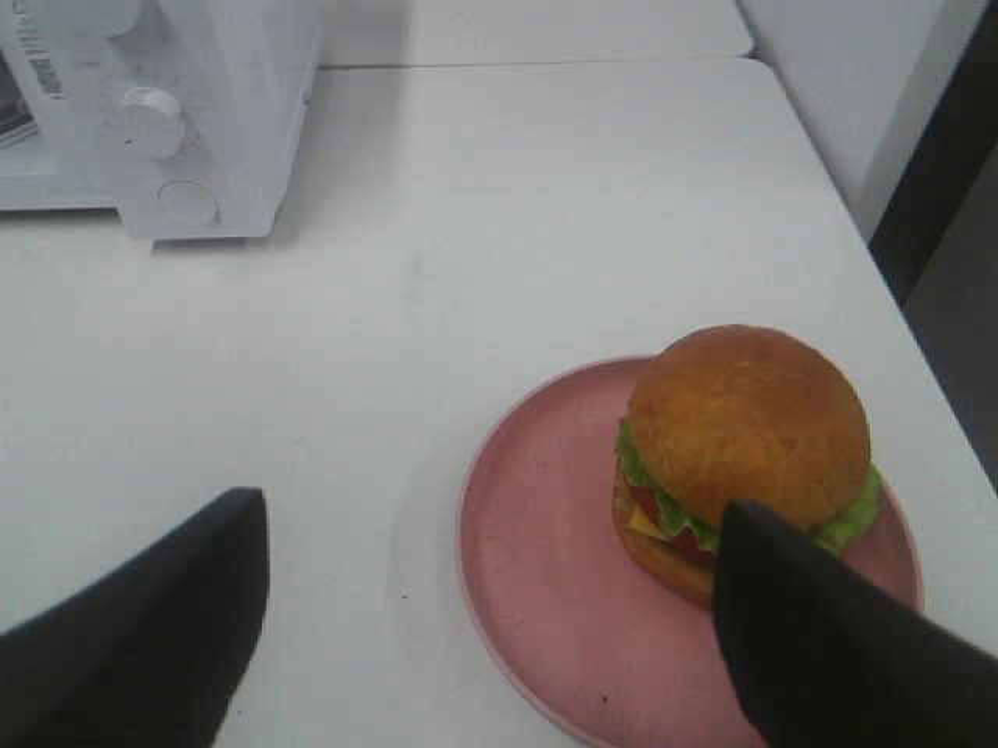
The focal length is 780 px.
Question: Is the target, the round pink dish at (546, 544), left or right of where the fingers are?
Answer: Looks like right.

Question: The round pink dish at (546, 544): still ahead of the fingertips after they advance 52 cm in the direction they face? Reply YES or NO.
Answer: NO

